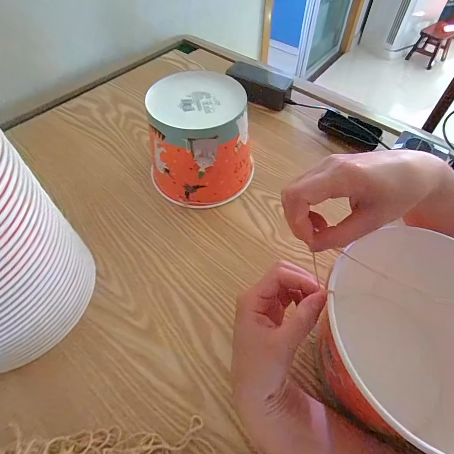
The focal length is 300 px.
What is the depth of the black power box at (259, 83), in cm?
60.0
